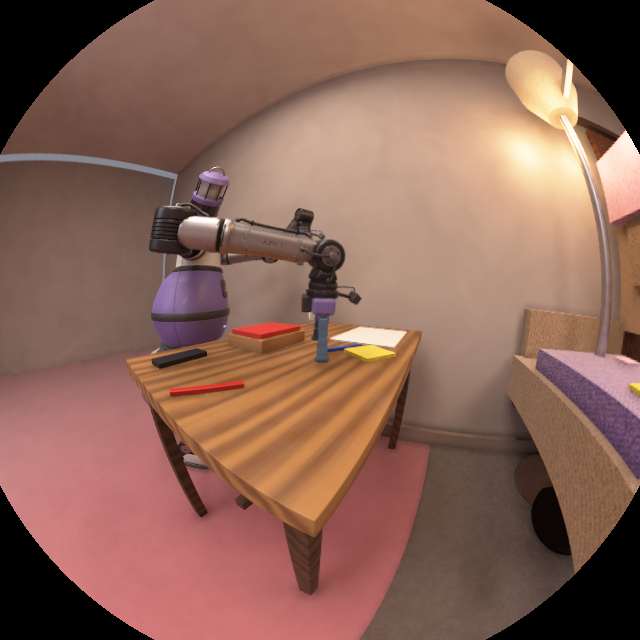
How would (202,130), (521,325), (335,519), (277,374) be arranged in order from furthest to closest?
(202,130), (521,325), (335,519), (277,374)

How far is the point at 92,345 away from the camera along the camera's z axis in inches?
67.89

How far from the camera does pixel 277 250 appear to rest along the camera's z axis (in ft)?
1.266

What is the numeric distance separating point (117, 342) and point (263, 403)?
3.265 metres

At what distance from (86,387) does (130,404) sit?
72.5 centimetres

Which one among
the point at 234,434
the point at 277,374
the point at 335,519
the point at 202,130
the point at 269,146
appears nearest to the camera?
the point at 234,434

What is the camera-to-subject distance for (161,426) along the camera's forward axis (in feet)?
1.396

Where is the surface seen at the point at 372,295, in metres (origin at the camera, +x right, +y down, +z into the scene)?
(0.275, -0.128, 1.109)

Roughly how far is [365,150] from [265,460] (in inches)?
57.36

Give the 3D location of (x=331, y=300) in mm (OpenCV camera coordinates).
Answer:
(23, -39, 438)

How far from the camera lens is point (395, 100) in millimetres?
829

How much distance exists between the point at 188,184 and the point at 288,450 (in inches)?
123.69

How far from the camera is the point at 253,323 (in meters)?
1.576

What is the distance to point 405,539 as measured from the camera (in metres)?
0.427

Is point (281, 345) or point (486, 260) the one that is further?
point (486, 260)

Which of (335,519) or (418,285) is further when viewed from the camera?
(418,285)

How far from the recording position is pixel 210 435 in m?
0.205

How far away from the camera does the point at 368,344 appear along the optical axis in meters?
0.659

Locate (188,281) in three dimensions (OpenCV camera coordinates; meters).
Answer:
(-0.491, -0.144, 0.701)

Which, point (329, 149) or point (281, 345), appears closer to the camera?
point (281, 345)

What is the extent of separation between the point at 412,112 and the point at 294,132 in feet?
2.918

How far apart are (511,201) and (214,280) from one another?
4.743ft

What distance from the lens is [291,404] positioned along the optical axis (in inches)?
11.77
